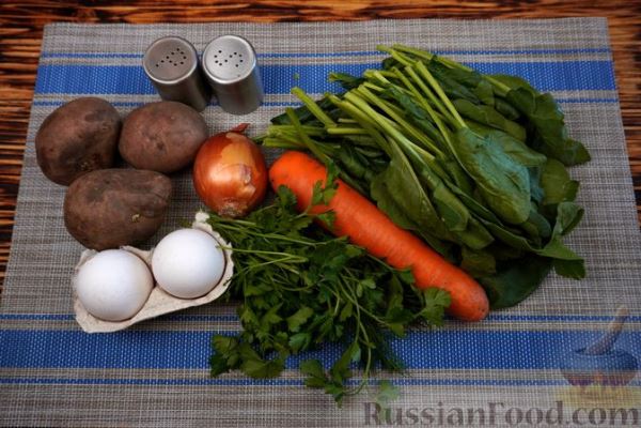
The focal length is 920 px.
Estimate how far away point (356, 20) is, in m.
0.701
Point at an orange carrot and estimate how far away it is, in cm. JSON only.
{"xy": [380, 234], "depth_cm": 61.0}
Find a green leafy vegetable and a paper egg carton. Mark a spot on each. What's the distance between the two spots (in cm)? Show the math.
Green leafy vegetable: at (455, 164), depth: about 56.8 cm
Paper egg carton: at (157, 293), depth: about 59.8 cm
Gap in the image plane: about 20.7 cm
Depth gap = 59.8 - 56.8 = 3.0 cm
Total distance = sqrt(gap in the image plane^2 + depth gap^2) = sqrt(20.7^2 + 3.0^2) = 20.9 cm
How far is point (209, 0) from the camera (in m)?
0.714
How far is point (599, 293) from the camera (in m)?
0.621
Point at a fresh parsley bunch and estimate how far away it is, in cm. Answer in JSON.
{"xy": [315, 299], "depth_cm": 58.3}
